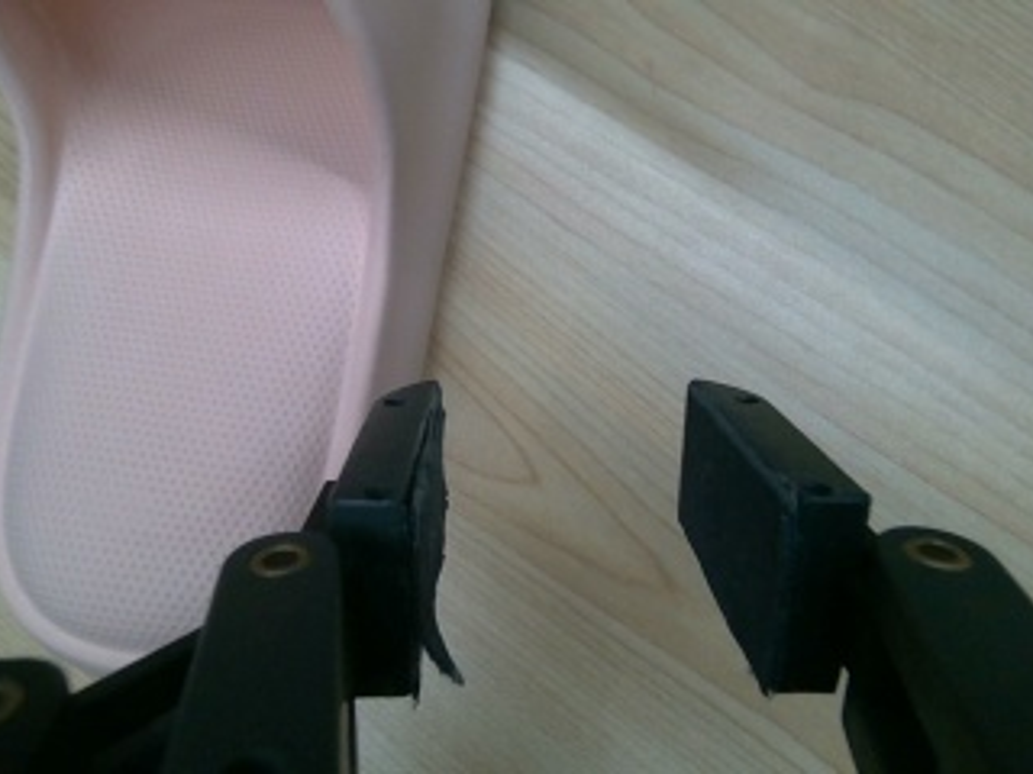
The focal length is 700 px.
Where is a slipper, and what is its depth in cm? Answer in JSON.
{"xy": [243, 127], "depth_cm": 15.5}
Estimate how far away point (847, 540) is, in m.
0.071
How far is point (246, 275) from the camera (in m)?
0.145
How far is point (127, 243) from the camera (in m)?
0.147
